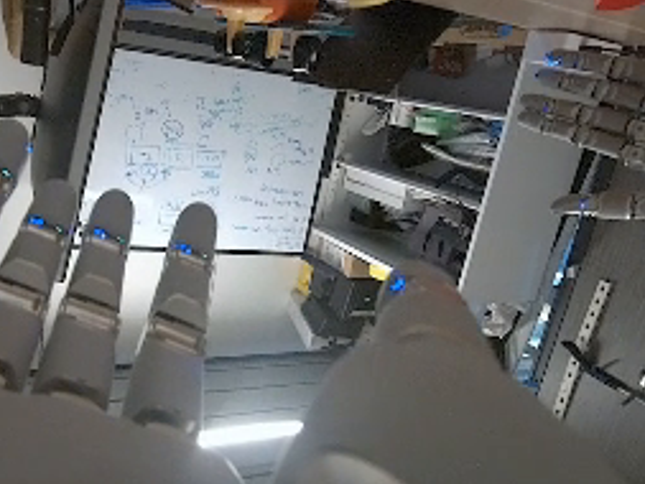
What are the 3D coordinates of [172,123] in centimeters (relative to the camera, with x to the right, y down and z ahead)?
(-61.4, -44.7, 222.5)

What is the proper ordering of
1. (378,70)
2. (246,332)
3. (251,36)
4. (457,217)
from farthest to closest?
(246,332) → (457,217) → (378,70) → (251,36)

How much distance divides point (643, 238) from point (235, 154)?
1.519m

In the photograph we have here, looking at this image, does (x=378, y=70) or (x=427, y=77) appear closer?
(x=378, y=70)

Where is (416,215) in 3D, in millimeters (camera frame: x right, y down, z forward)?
(384, -108, 2713)

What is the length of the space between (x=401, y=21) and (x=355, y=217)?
181.5 cm

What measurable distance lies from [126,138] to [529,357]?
1932 mm

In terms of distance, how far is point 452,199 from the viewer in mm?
2476

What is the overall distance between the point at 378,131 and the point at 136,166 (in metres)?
1.177

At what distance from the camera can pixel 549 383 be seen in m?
2.645

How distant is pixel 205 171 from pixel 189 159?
8.7cm

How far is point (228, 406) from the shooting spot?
2696mm

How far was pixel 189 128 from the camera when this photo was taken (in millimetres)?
2269

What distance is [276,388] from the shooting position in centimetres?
295.7

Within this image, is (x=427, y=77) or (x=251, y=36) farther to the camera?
(x=427, y=77)

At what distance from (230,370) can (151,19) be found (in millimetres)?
1668

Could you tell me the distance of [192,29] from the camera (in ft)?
7.209

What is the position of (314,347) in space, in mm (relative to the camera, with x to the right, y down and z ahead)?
(-64, 518, 3052)

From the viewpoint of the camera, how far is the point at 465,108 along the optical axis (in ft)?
7.843

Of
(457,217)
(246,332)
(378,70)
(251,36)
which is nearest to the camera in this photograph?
(251,36)

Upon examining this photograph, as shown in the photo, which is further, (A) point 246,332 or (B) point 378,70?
(A) point 246,332

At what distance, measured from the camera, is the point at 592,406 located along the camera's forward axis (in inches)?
97.68

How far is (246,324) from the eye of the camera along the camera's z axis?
3.014 m
